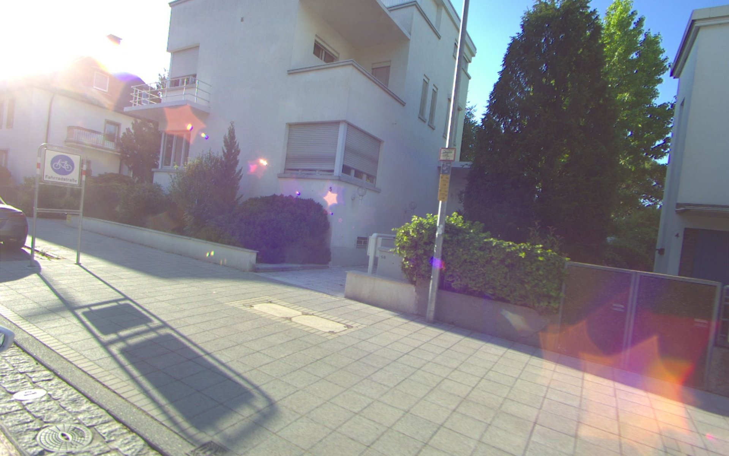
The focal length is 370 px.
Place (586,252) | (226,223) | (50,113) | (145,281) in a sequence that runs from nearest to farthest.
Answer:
(145,281), (586,252), (226,223), (50,113)

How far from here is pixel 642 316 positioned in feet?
15.5

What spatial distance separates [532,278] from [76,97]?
3165 centimetres

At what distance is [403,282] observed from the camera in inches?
264

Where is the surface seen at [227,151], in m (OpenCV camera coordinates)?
(-4.37, -2.63, 11.83)

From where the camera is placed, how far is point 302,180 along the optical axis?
11800 millimetres

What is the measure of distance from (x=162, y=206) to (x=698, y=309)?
48.0 ft

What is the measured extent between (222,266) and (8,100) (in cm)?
3035

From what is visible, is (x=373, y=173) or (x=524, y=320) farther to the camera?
(x=373, y=173)

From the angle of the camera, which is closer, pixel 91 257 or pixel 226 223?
pixel 91 257

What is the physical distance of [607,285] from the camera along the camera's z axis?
16.2 ft

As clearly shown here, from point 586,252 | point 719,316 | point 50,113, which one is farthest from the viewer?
point 50,113

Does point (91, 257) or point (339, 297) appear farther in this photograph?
point (91, 257)

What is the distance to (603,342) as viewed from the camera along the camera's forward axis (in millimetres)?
4940

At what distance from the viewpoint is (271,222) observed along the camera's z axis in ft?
32.1

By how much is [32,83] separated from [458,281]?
30.3 meters

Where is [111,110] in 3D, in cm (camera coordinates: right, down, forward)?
(-1909, -922, 2809)

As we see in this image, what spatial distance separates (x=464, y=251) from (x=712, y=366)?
3.16 m

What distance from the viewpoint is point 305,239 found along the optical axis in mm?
10173

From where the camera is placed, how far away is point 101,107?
27.5 m

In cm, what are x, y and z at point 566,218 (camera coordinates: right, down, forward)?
(489, -46, 914)

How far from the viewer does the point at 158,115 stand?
1583 centimetres

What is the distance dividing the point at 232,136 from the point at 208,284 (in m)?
6.49
